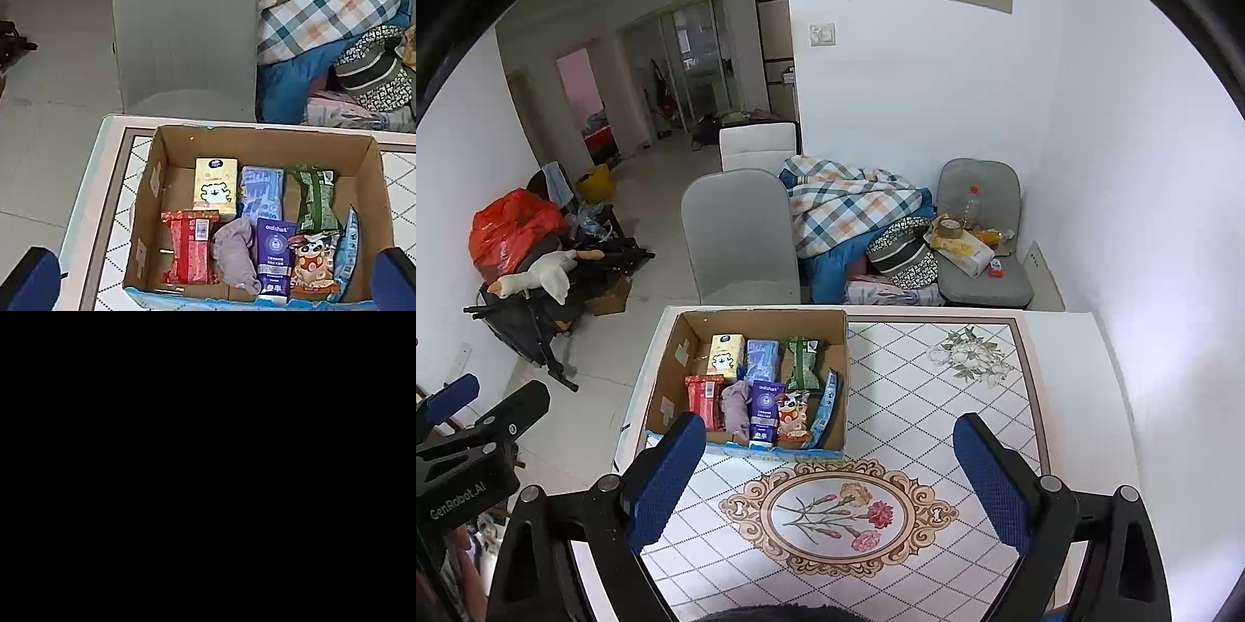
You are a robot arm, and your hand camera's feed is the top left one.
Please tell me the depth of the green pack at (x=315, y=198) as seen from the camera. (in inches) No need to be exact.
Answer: Roughly 22 in.
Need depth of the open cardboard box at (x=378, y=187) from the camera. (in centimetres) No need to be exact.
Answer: Depth: 51 cm.
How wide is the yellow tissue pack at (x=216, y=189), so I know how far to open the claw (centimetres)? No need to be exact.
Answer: That'd be about 6 cm.
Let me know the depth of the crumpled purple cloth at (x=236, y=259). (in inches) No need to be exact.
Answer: Roughly 20 in.
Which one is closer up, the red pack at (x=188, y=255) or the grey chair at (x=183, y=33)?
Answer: I'd say the red pack.
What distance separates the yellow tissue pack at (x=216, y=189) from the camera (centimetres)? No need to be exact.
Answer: About 57 cm from the camera.
